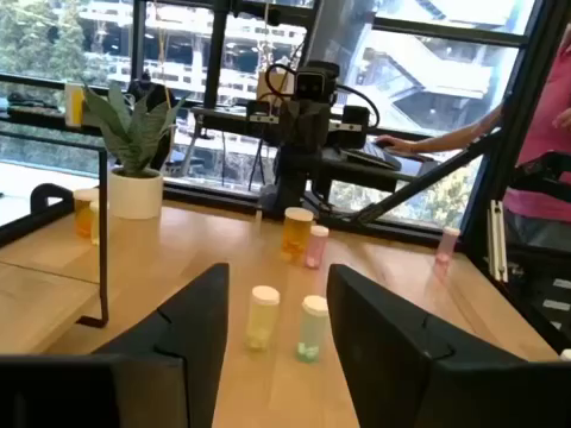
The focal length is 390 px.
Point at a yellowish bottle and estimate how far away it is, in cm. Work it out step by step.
Position in the image: (264, 296)
Opposite edges: (258, 350), (266, 286)
Size in the image = √((266 - 258)² + (350 - 286)²) = 64 px
True size ≈ 6.6 cm
Distance from the camera = focal length × true size / size in the image = 390 × 6.6 / 64 = 40.2 cm
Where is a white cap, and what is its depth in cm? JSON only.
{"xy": [315, 302], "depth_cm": 36.8}
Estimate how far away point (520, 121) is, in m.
0.659
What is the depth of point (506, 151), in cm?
67.5
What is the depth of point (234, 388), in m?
0.335
